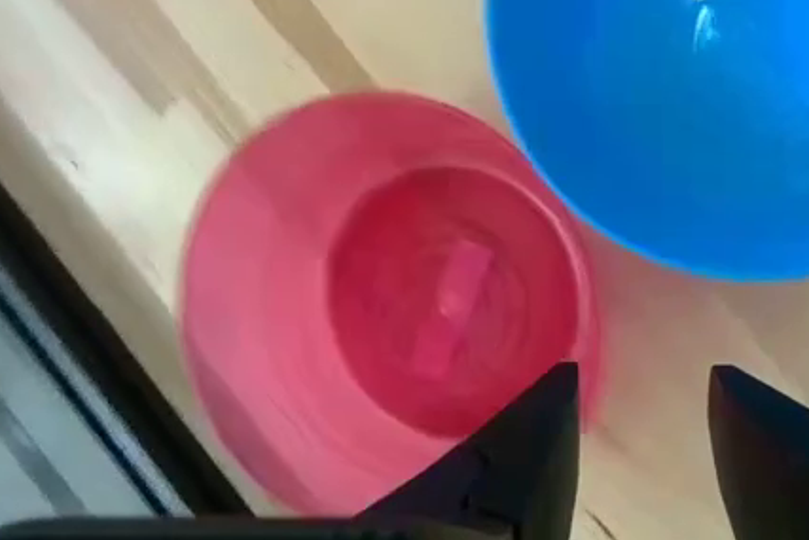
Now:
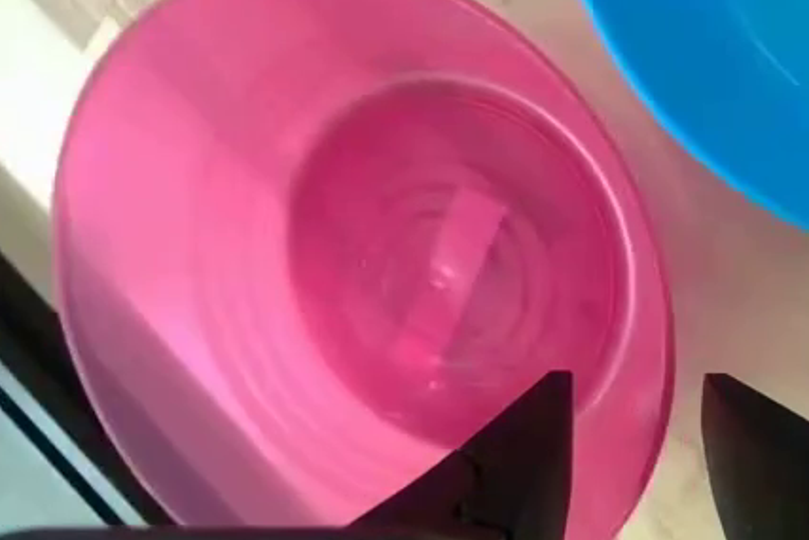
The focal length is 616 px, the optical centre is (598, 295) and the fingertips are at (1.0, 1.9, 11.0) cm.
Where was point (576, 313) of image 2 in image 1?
[543, 328]
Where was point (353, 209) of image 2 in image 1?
[378, 262]
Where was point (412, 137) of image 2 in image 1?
[422, 205]
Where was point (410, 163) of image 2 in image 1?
[420, 225]
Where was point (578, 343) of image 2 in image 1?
[545, 351]
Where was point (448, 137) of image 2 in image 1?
[448, 204]
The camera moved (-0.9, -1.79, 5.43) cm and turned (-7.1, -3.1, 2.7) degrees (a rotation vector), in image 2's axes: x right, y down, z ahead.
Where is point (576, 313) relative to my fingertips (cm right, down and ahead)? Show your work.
In image 1: (543, 328)
Lens distortion: small
Without the rotation = (543, 328) rotated by (7.1, 3.1, -2.7) degrees = (576, 253)
Parallax in y = 253 - 313 = -60 px
Pixels from centre = 253 - 295 = -42 px
Depth = (focal length * move down - pixels from centre * move ahead) / parallax = (616 * (-1.79) - (-42) * 5.43) / (-60) = (-1102.64 - (-228.06)) / (-60) = -874.58 / (-60) = 14.6 cm
Right of the camera = (x - centre x) * depth / focal length = (576 - 598) * 14.6 / 616 = -0.5 cm
Down from the camera = (y - centre y) * depth / focal length = (313 - 295) * 14.6 / 616 = 0.4 cm
Offset = (right, down, depth) - fingertips = (-0.5, 0.4, 14.6) - (1.0, 1.9, 11.0) = (-1.5, -1.5, 3.6) cm
Between the fingers? no
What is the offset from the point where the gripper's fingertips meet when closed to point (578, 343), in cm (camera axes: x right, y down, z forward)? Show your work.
In image 1: (545, 351)
Lens distortion: small
Without the rotation = (545, 351) rotated by (7.1, 3.1, -2.7) degrees = (580, 276)
Parallax in y = 276 - 343 = -67 px
Pixels from centre = 276 - 295 = -19 px
Depth = (focal length * move down - pixels from centre * move ahead) / parallax = (616 * (-1.79) - (-19) * 5.43) / (-67) = (-1102.64 - (-103.17)) / (-67) = -999.47 / (-67) = 14.9 cm
Right of the camera = (x - centre x) * depth / focal length = (578 - 598) * 14.9 / 616 = -0.5 cm
Down from the camera = (y - centre y) * depth / focal length = (343 - 295) * 14.9 / 616 = 1.2 cm
Offset = (right, down, depth) - fingertips = (-0.5, 1.2, 14.9) - (1.0, 1.9, 11.0) = (-1.5, -0.7, 3.9) cm
Between the fingers? no
